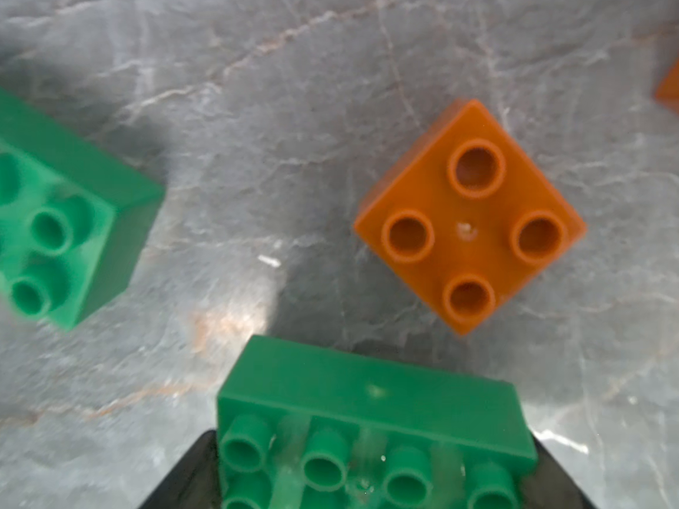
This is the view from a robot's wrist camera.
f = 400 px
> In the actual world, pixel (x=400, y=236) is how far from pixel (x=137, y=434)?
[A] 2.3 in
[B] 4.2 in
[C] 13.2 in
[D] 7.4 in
[B]
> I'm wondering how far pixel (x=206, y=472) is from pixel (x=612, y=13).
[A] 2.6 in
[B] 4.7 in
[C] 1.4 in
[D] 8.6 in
[B]
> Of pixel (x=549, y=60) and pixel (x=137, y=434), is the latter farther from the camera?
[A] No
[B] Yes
[B]
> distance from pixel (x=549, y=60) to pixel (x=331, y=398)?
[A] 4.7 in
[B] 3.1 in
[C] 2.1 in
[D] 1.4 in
[B]
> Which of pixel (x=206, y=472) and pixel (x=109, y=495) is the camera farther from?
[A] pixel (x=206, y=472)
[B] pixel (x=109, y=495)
[B]
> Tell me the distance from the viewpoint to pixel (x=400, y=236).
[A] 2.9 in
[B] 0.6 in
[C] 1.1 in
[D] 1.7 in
[A]
